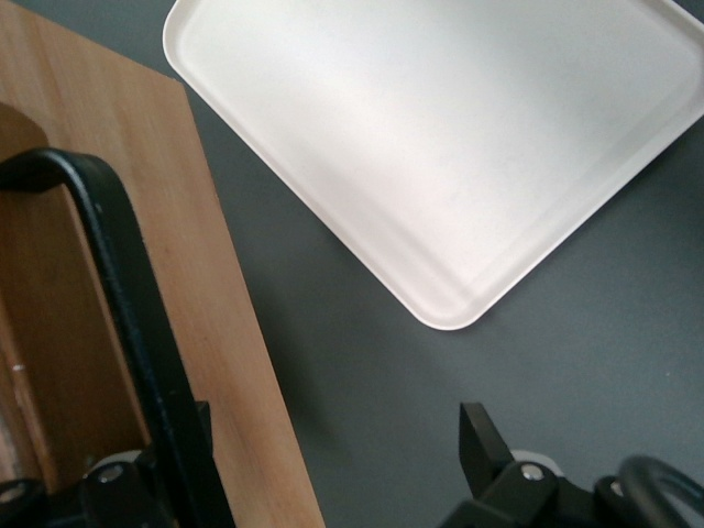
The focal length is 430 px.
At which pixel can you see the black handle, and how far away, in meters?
[122, 285], 0.104 meters

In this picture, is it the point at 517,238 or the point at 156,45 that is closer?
the point at 517,238

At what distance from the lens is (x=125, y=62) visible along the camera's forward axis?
19.0cm

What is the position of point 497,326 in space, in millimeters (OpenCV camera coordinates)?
(112, 49, 337)

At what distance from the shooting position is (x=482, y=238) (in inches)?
13.08

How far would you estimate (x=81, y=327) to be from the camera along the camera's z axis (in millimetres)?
124

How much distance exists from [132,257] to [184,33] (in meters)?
0.368

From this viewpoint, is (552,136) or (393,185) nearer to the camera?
(552,136)

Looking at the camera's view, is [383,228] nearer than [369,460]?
Yes

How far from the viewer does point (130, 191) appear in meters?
0.167

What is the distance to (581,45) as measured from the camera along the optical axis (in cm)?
29.7

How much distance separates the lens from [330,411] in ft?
1.285

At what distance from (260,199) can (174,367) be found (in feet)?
0.961

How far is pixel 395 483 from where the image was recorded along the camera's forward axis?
14.96 inches

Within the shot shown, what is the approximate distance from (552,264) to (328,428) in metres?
0.244

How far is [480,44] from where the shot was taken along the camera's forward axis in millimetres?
317

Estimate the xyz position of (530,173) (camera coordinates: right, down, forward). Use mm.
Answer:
(130, -68, 317)

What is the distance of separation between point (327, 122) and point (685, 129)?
0.852 ft
